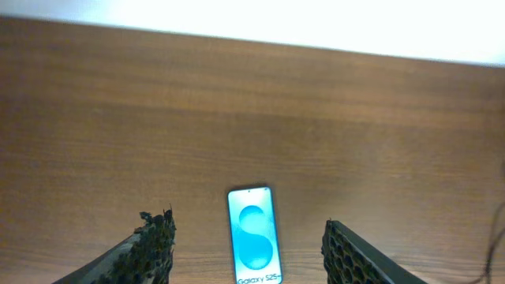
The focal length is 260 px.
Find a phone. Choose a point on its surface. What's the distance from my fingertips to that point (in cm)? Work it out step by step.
Where the fingertips would meet: pixel (250, 233), depth ≈ 9.5 cm
Phone: pixel (253, 227), depth ≈ 42.2 cm
Ahead = object depth − fingertip depth = 42.2 − 9.5 = 32.7 cm
Right of the fingertips ≈ 0.2 cm
Down from the fingertips ≈ 10.6 cm
Total distance = √(ahead² + right² + down²) = √(32.7² + 0.2² + 10.6²) = 34.4 cm
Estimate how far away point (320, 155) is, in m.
0.465
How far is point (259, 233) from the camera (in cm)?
42.1
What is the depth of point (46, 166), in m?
0.410
